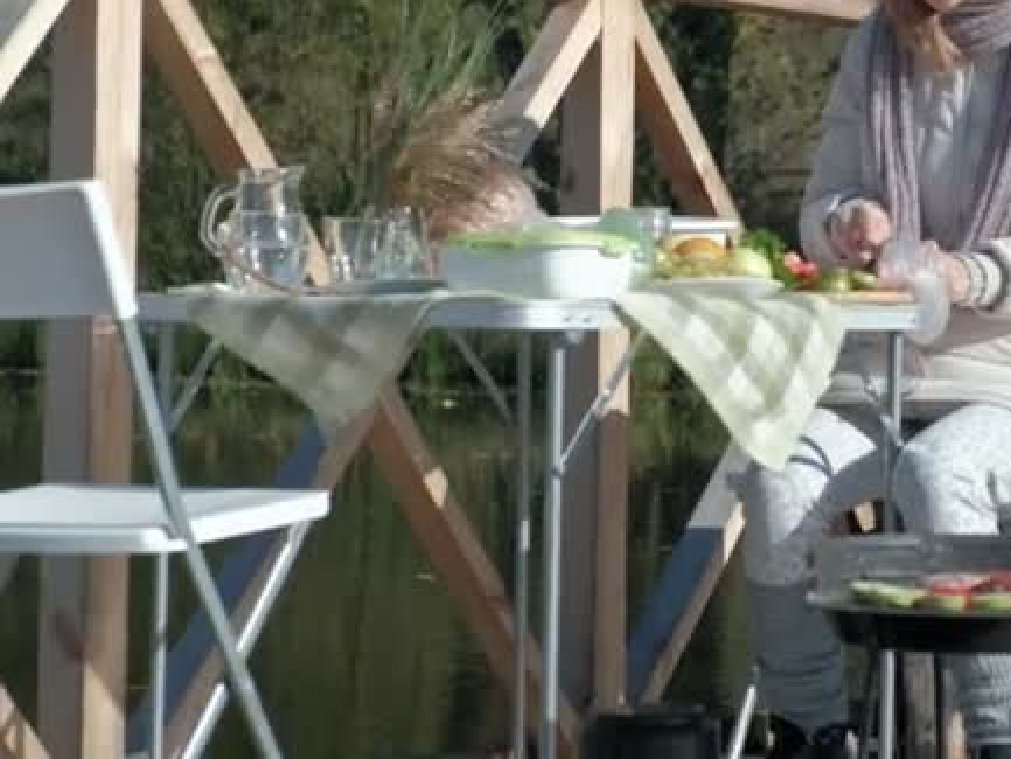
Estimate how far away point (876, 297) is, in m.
4.860
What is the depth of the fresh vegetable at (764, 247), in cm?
515.1
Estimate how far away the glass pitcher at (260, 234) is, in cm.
478.1
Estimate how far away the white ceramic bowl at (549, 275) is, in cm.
459.5
